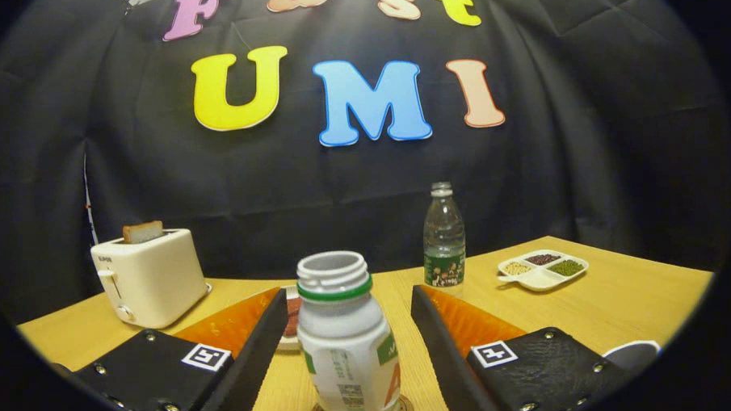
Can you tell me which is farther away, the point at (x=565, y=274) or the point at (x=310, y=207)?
The point at (x=310, y=207)
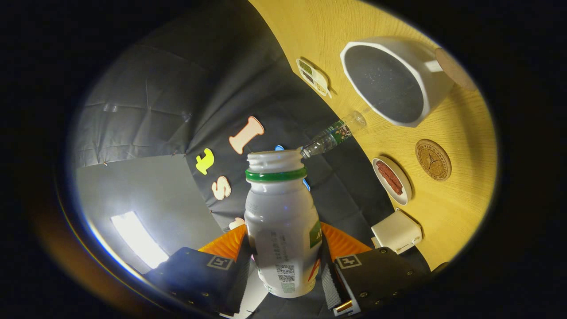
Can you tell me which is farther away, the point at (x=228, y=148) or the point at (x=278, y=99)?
The point at (x=228, y=148)
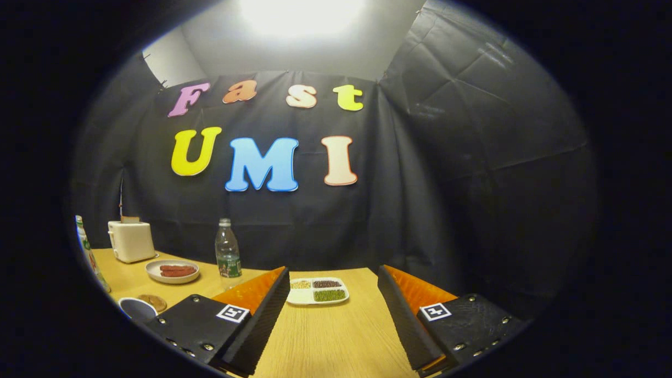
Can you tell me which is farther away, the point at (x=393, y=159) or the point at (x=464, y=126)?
The point at (x=393, y=159)
